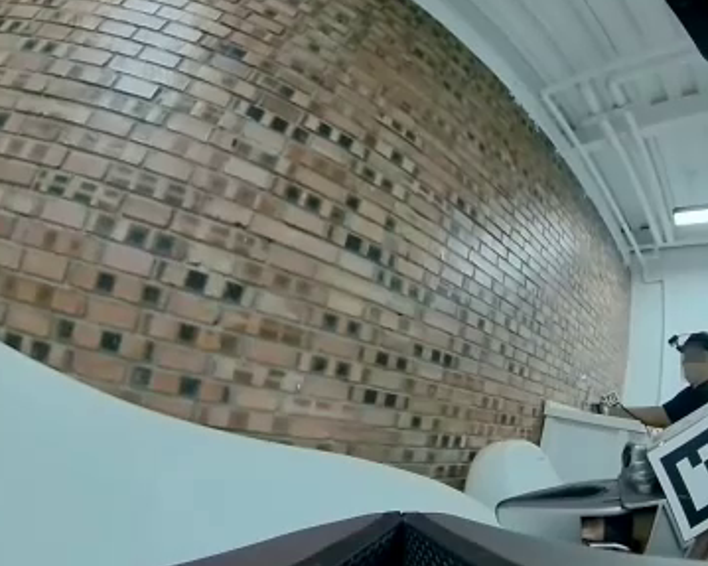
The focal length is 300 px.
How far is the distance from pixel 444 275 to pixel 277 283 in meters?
0.595

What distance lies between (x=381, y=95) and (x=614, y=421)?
165.6 centimetres

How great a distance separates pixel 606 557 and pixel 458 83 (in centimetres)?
166.0

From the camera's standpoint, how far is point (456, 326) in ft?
3.446

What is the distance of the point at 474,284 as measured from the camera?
1127 mm

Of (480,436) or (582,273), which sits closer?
(480,436)

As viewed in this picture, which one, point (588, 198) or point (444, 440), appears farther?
point (588, 198)

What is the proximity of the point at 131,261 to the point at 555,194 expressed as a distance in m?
2.073

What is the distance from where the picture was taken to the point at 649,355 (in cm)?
206.1

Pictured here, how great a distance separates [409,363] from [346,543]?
892 millimetres

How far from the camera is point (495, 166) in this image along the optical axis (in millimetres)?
1324

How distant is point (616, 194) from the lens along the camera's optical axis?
2.203 m

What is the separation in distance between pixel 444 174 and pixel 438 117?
264 millimetres

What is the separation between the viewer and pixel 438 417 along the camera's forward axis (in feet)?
3.113

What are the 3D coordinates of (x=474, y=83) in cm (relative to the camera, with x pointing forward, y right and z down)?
(135.7, 56.4, -102.8)

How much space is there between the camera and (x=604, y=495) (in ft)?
0.434

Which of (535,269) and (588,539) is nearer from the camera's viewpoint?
(588,539)

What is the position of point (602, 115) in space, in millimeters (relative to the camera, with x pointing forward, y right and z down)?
(1542, 1564, -1212)

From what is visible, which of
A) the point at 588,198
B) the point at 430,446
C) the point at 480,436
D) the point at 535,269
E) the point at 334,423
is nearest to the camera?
the point at 334,423

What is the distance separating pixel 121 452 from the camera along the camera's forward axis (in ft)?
1.553

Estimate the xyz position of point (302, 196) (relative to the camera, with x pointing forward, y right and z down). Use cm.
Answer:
(83.6, -14.1, -24.0)

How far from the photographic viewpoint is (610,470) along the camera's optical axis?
0.878 m

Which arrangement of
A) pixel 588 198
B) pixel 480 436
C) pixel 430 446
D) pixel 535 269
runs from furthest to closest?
pixel 588 198, pixel 535 269, pixel 480 436, pixel 430 446
